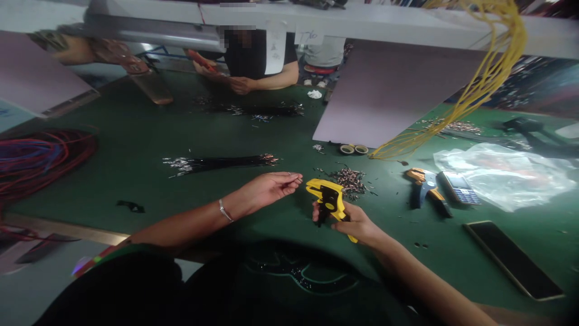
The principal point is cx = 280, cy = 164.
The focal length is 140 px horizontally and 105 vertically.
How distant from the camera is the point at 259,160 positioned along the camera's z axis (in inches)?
17.39

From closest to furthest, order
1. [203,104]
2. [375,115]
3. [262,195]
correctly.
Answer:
[262,195] < [375,115] < [203,104]

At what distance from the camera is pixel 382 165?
459mm

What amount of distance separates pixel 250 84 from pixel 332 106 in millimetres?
470

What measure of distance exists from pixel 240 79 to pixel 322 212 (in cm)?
71.2

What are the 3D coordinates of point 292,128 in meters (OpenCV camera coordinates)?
(0.047, -0.185, 0.548)

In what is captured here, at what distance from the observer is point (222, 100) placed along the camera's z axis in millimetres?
631

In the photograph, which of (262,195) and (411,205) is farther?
(411,205)

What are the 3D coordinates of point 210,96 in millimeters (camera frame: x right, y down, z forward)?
(-315, -403, 644)

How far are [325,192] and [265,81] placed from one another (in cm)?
72.4

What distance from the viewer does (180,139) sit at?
1.623 ft

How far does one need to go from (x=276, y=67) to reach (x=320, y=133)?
1.023 ft

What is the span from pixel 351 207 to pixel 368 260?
171mm

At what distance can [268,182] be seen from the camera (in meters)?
0.282

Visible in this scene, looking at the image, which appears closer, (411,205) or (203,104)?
(411,205)

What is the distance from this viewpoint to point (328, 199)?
0.258 meters

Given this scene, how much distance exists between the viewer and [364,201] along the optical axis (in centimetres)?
38.3

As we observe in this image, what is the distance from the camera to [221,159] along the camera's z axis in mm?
442

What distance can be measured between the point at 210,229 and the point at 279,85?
2.633 feet

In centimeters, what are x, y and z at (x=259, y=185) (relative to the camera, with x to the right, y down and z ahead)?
(-4.1, 5.2, 27.4)

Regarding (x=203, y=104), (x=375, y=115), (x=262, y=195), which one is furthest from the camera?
(x=203, y=104)

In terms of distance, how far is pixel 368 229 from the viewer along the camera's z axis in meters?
0.243
